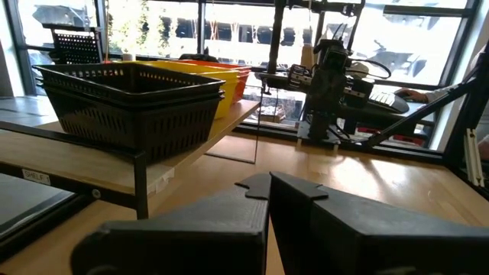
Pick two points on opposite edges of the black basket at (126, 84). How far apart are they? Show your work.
Real size: about 18.2 cm
Opposite edges: (43, 84), (221, 84)
Apparent size = 221 - 43 = 178 px
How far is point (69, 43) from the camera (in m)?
2.512
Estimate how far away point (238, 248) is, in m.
0.043
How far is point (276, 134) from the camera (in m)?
0.809
